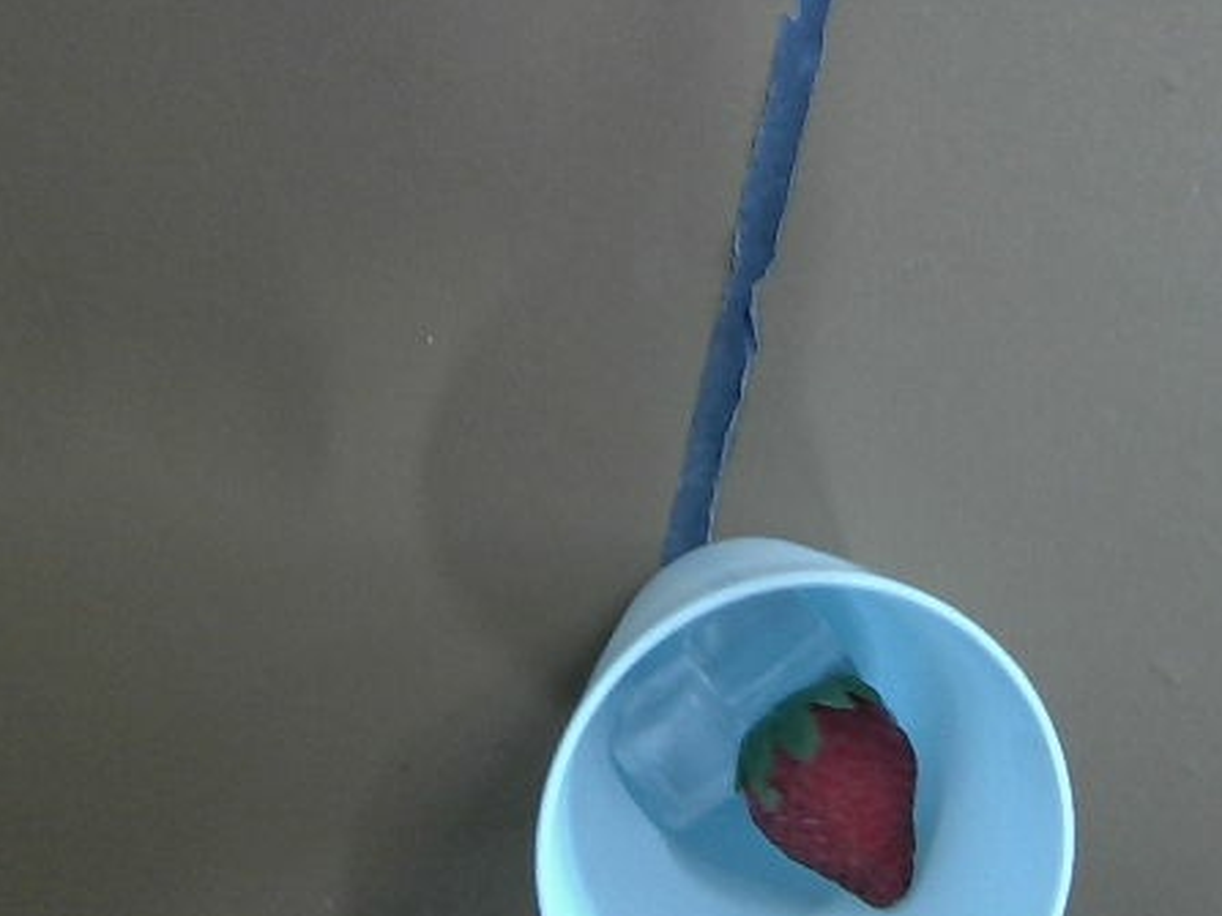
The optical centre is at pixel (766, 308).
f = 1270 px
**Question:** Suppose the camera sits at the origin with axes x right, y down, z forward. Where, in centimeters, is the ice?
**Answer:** -1.2, 7.5, 25.5

